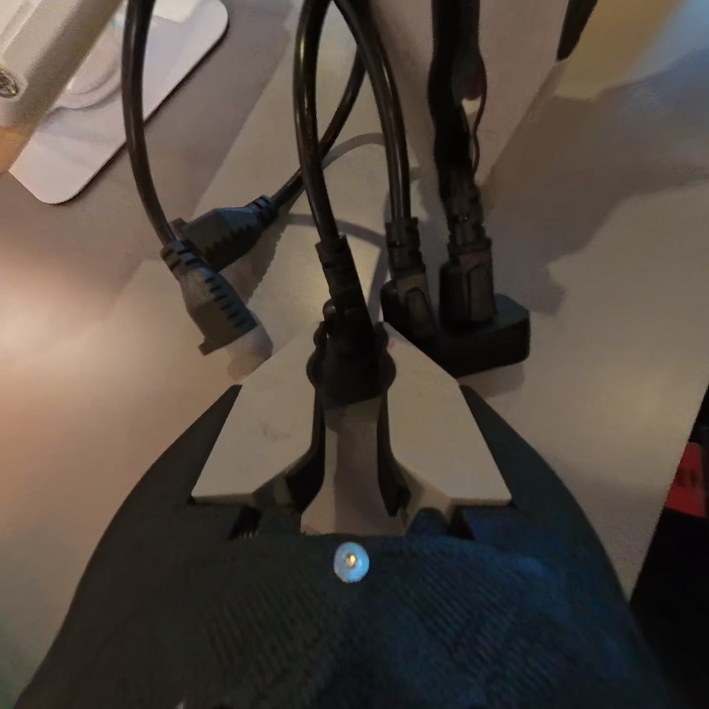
**Which of the spot at (262,468) and the spot at (335,394) is the camera farther from?
[1] the spot at (335,394)
[2] the spot at (262,468)**
[1]

**I'd like the distance from the camera to the spot at (583,123).
[1] 19.1 centimeters
[2] 12.5 centimeters**
[1]

**Between the spot at (643,66) and the spot at (335,394), what's the distance?
[1] 15.0 centimeters
[2] 103.8 centimeters
[3] 54.4 centimeters
[4] 28.5 centimeters**
[4]

**does the camera sit more than 40 centimeters from the spot at (592,140)
[1] Yes
[2] No**
[2]

**What's the z-distance of the spot at (643,66) from the camera?
[1] 12.7 centimeters
[2] 19.1 centimeters**
[2]

**How much distance separates the camera from the spot at (334,483)?
[1] 8.1 centimeters
[2] 17.6 centimeters
[3] 3.7 centimeters**
[2]

